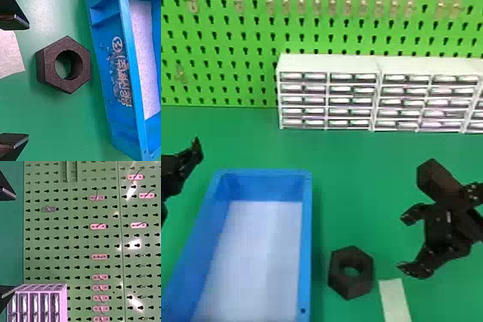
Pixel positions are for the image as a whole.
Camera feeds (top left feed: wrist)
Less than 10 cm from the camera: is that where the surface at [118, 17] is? Nope.
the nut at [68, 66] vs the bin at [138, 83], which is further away nut
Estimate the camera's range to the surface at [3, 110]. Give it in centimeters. 25.3
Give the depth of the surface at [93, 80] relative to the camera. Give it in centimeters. 33.1
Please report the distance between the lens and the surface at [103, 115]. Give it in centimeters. 34.6
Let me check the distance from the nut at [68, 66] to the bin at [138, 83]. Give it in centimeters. 14.3
